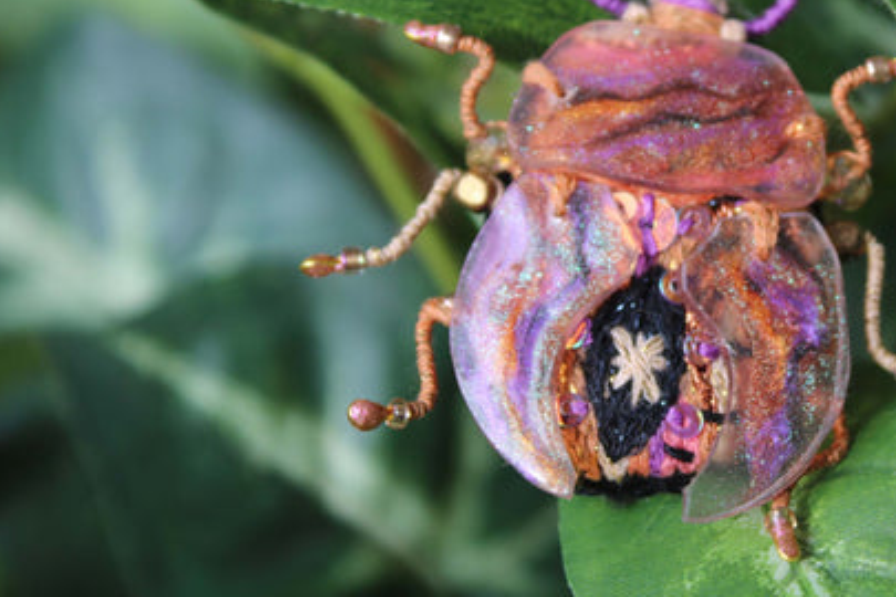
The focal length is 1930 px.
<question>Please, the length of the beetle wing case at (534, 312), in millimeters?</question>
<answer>25 mm.</answer>
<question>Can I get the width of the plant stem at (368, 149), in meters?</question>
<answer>0.004 m.</answer>
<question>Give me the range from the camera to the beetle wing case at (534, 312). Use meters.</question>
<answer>0.172 m.</answer>
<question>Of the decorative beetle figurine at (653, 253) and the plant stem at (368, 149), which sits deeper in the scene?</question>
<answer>The plant stem.</answer>
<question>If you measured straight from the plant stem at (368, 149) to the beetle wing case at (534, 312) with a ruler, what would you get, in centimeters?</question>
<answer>5.3 cm.</answer>
